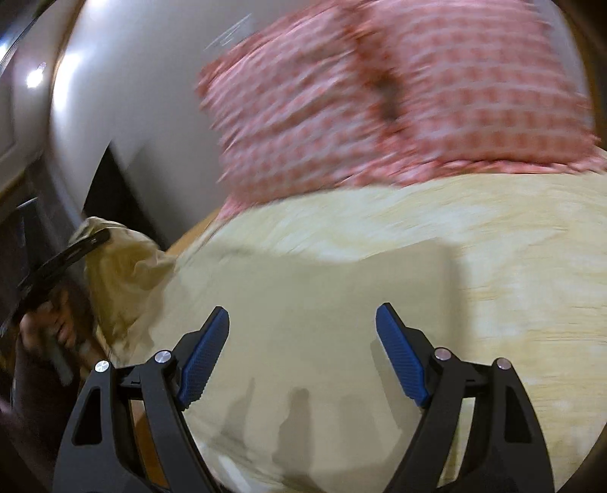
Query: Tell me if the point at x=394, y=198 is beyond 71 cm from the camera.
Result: No
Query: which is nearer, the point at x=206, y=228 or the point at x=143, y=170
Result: The point at x=206, y=228 is closer.
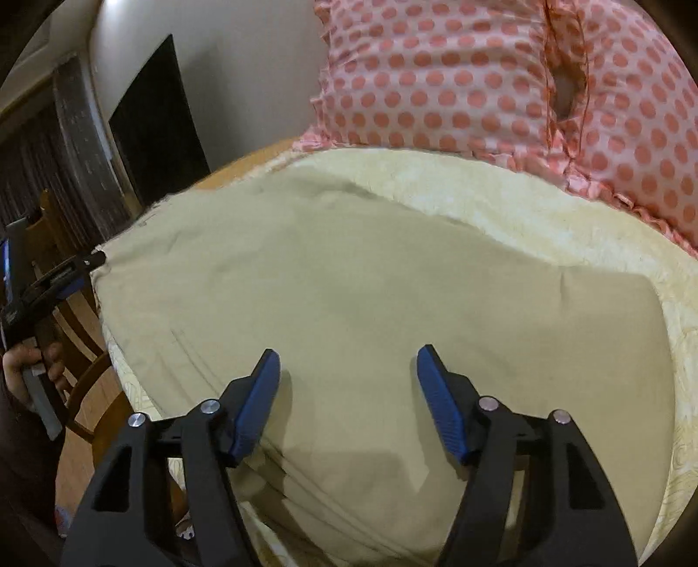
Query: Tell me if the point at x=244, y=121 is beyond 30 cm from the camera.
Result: Yes
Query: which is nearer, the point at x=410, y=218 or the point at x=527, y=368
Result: The point at x=527, y=368 is closer.
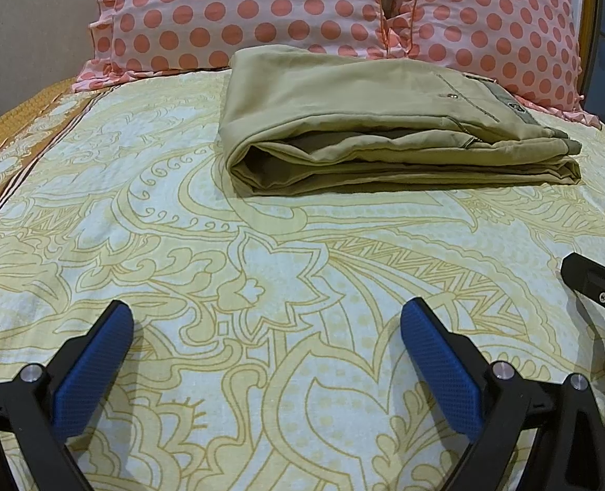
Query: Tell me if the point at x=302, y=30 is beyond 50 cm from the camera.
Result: No
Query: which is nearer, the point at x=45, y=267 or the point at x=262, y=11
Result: The point at x=45, y=267 is closer.
